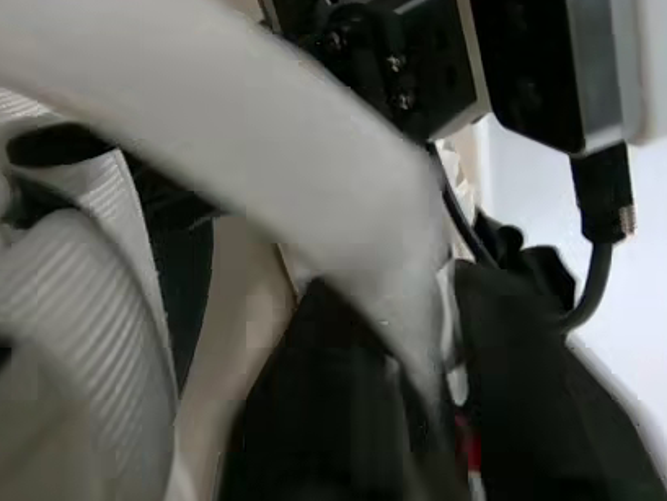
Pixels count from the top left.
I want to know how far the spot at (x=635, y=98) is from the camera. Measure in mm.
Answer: 123mm
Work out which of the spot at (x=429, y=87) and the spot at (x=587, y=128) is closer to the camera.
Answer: the spot at (x=587, y=128)
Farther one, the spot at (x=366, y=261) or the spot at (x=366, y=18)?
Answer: the spot at (x=366, y=18)
